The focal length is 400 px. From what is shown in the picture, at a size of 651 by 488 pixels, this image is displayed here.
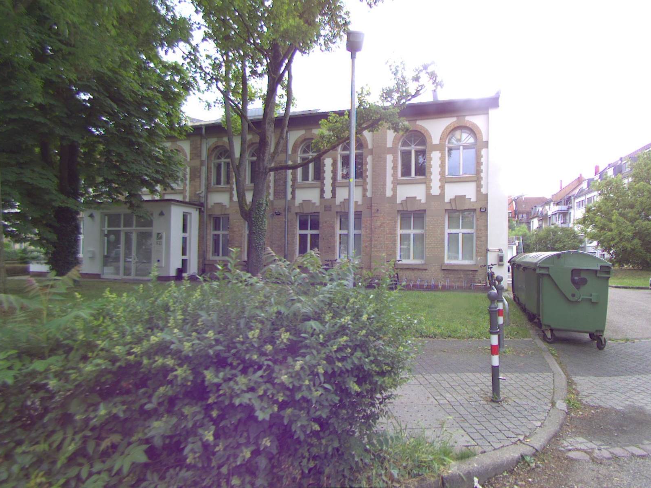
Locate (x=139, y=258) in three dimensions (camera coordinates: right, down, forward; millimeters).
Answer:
(-10216, 776, 22852)

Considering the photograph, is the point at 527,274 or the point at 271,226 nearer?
the point at 527,274

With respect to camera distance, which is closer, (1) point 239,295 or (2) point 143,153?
(1) point 239,295

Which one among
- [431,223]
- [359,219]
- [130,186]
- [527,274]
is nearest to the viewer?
[527,274]

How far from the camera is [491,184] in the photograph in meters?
16.2

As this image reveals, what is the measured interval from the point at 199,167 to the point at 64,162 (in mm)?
7472

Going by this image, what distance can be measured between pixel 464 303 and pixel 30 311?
859cm

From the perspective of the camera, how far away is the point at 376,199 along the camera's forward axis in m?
18.0

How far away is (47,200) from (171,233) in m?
7.70

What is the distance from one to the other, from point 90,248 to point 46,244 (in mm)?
9389

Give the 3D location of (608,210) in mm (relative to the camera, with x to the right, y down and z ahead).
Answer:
(19937, -2304, 27003)

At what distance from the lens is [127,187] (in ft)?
44.7

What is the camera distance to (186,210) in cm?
2098

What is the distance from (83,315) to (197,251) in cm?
1387

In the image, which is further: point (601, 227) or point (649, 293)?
point (601, 227)

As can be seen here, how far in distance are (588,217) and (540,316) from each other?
27741mm

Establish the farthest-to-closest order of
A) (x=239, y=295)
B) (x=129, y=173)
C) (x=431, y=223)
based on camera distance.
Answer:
(x=431, y=223) > (x=129, y=173) > (x=239, y=295)

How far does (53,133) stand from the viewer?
14.4 m

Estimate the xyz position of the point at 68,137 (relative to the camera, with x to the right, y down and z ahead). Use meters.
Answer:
(-7.54, -3.02, 12.38)

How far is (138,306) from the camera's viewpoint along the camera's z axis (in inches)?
346

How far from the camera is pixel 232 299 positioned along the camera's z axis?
9.69m

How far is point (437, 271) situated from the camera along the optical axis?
17062 mm

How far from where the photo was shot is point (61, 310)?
8126mm
